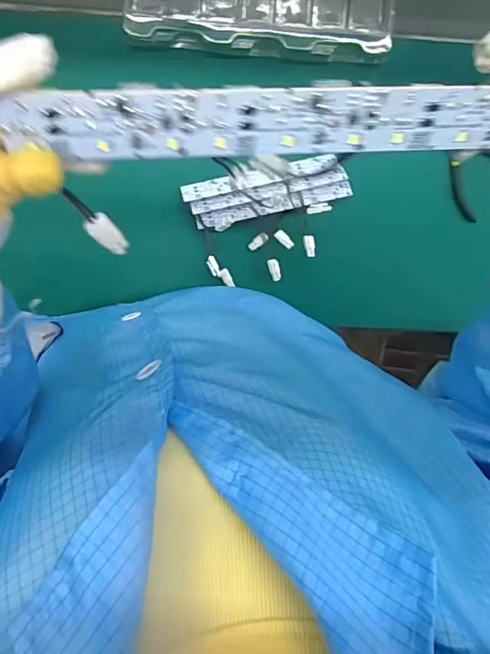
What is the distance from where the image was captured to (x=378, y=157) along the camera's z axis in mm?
545

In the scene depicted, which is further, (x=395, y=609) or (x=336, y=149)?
(x=395, y=609)

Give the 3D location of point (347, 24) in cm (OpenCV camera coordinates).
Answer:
(12.2, -36.3, 52.1)

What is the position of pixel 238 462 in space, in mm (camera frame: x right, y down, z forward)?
(-5, 58, 222)

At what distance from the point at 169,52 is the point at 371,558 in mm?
530

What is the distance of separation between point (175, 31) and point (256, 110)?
43.7 cm

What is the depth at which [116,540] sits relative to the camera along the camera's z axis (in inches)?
7.13

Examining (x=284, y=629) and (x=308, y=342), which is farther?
(x=308, y=342)

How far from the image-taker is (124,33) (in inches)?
18.41

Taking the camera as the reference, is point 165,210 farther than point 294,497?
Yes

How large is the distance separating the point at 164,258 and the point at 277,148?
15.65 inches

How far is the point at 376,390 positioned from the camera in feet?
1.211

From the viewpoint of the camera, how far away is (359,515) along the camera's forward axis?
0.218 m

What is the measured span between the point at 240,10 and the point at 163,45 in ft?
0.334

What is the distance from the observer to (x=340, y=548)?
0.210 m

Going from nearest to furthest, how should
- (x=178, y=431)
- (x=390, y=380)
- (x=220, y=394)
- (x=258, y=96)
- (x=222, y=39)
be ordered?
(x=258, y=96), (x=178, y=431), (x=220, y=394), (x=390, y=380), (x=222, y=39)

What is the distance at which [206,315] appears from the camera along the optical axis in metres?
0.433

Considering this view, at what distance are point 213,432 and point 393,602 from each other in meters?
0.092

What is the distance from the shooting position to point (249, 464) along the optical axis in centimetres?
22.0

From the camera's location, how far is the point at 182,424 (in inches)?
9.36

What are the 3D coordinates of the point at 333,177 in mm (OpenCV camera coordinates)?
(105, -187, 564)

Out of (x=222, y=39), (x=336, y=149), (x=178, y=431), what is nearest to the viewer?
(x=336, y=149)

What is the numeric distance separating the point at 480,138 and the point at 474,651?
0.603ft
